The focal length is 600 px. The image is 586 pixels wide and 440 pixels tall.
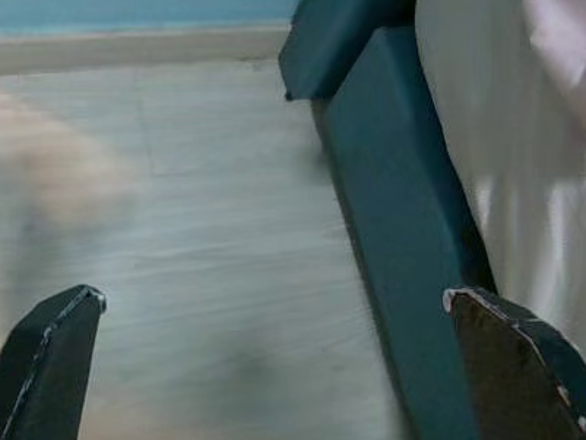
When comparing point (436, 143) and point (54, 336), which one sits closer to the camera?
point (54, 336)

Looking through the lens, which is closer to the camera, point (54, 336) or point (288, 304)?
point (54, 336)

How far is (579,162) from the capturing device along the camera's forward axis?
1.417 ft

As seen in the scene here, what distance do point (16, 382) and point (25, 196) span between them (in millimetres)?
725

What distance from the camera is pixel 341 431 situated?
76.2cm

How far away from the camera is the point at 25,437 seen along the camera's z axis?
71 millimetres

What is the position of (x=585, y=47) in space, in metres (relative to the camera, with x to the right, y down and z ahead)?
(0.187, -0.112, 0.399)

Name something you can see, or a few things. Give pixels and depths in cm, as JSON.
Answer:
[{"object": "wooden floor", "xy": [127, 300], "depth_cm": 72.3}]

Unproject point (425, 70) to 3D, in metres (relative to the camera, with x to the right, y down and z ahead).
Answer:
(0.128, -0.147, 0.592)

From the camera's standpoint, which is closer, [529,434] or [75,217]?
[529,434]

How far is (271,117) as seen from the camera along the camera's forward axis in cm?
88.5

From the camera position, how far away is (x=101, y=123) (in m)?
0.802

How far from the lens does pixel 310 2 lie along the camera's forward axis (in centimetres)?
76.1

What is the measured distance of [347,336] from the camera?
2.630 feet

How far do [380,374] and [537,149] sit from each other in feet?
1.395

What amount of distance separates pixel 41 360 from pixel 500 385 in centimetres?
6.9

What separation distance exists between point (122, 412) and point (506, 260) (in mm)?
443

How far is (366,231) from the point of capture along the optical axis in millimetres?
772
